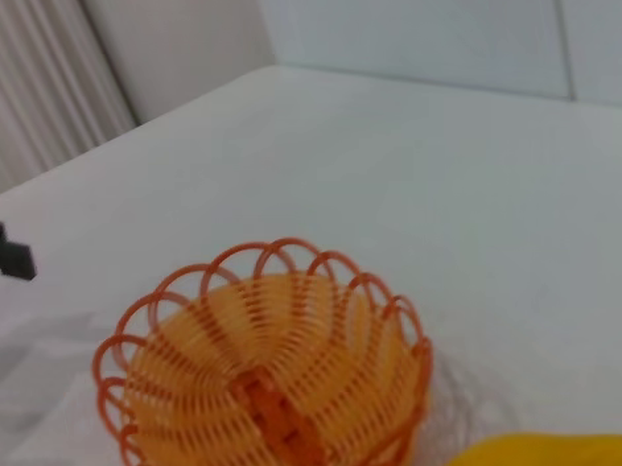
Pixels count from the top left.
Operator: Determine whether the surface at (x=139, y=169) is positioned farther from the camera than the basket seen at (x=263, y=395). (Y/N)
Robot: Y
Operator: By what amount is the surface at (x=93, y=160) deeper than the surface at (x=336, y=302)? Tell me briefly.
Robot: Something like 0.408 meters.
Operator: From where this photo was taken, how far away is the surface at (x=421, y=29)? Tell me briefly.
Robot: Estimated at 0.638 meters.
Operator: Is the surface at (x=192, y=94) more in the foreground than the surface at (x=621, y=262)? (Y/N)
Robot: N
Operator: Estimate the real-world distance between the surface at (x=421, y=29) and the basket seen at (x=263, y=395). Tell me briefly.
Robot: That's roughly 0.384 meters.
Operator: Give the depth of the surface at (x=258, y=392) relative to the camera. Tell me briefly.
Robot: I'd say 0.358 meters.
